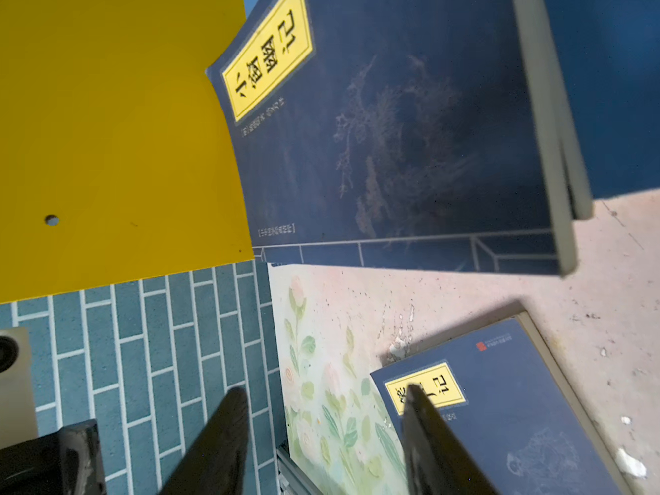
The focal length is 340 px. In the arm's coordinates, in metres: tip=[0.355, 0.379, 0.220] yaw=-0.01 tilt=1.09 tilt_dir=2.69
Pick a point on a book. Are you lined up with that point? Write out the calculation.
Book: pixel (388, 82)
Where the gripper would land if it went straight down: (617, 288)
Offset right in the image ≈ -0.005 m
Offset up in the image ≈ 0.087 m
Image right, in the arm's axes = (cos(yaw), sin(yaw)) = (cos(-0.01), sin(-0.01)) = (1.000, -0.010)
Image up, in the arm's axes = (-sin(yaw), cos(yaw)) = (0.010, 1.000)
Move = offset right * image right + offset up * image up = -0.005 * (1.000, -0.010) + 0.087 * (0.010, 1.000) = (-0.004, 0.087) m
Target = tip + move = (0.355, 0.379) + (-0.004, 0.087) = (0.351, 0.466) m
Length of the move = sqrt((-0.004)^2 + 0.087^2) = 0.087 m
Lined up (within 0.02 m)? 0.087 >= 0.02, so no
